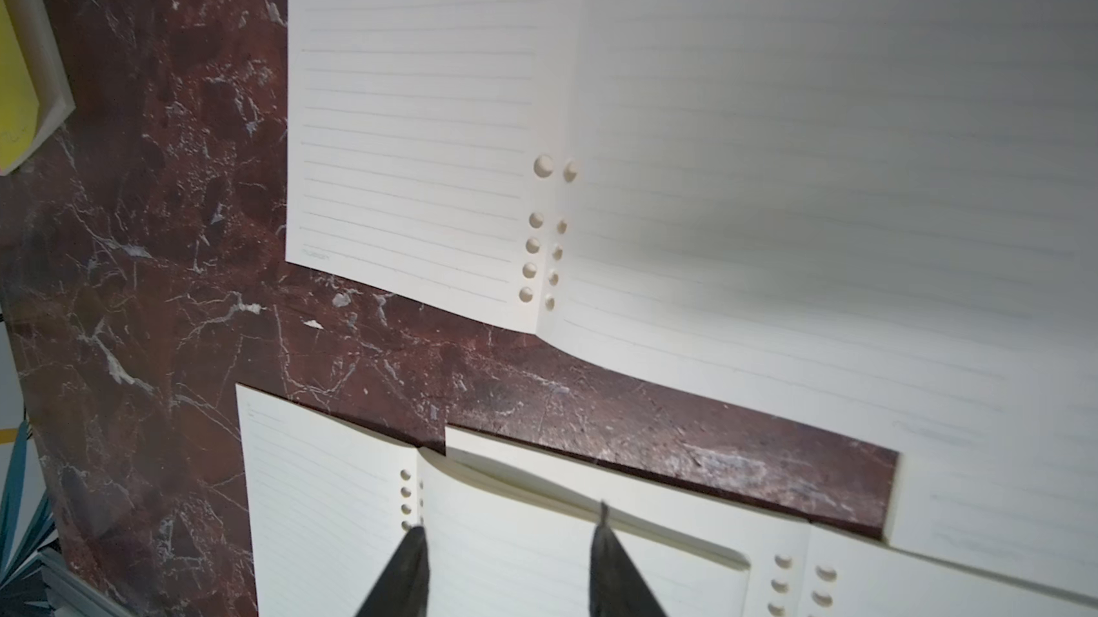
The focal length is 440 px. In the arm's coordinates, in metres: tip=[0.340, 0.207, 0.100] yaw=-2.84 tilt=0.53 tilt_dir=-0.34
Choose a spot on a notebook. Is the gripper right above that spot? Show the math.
Notebook: at (798, 608)
Going straight down, the gripper lands at: (605, 402)
Error right in the image ≈ 0.072 m
Error up in the image ≈ -0.059 m
Image right, in the arm's axes = (cos(yaw), sin(yaw)) = (cos(-2.84), sin(-2.84)) = (-0.955, -0.297)
Image up, in the arm's axes = (-sin(yaw), cos(yaw)) = (0.297, -0.955)
Move = error right × image right + error up × image up = 0.072 × (-0.955, -0.297) + (-0.059) × (0.297, -0.955) = (-0.086, 0.035) m
New position = tip + move = (0.340, 0.207) + (-0.086, 0.035) = (0.254, 0.242) m
Length of the move = √((-0.086)² + 0.035²) = 0.093 m
Lined up (within 0.02 m)? 0.093 ≥ 0.02, so no
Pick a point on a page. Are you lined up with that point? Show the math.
Page: at (325, 479)
Going straight down, the gripper lands at: (605, 402)
Error right in the image ≈ -0.166 m
Error up in the image ≈ -0.075 m
Image right, in the arm's axes = (cos(yaw), sin(yaw)) = (cos(-2.84), sin(-2.84)) = (-0.955, -0.297)
Image up, in the arm's axes = (-sin(yaw), cos(yaw)) = (0.297, -0.955)
Move = error right × image right + error up × image up = -0.166 × (-0.955, -0.297) + (-0.075) × (0.297, -0.955) = (0.136, 0.121) m
New position = tip + move = (0.340, 0.207) + (0.136, 0.121) = (0.476, 0.328) m
Length of the move = √(0.136² + 0.121²) = 0.182 m
Lined up (within 0.02 m)? 0.182 ≥ 0.02, so no
